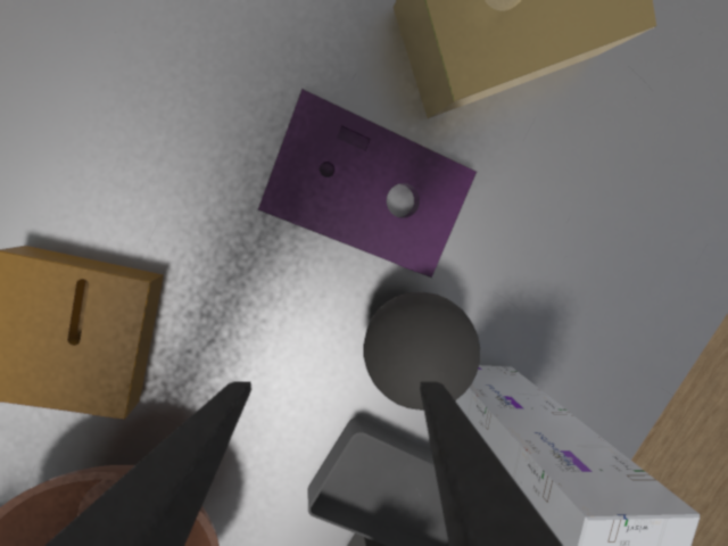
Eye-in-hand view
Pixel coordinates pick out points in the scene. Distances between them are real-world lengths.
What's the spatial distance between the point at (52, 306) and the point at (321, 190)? Approximately 152 mm
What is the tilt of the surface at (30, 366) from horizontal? Approximately 0°
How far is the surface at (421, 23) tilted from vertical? Approximately 0°
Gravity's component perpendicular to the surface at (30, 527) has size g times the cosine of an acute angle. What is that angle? Approximately 55°
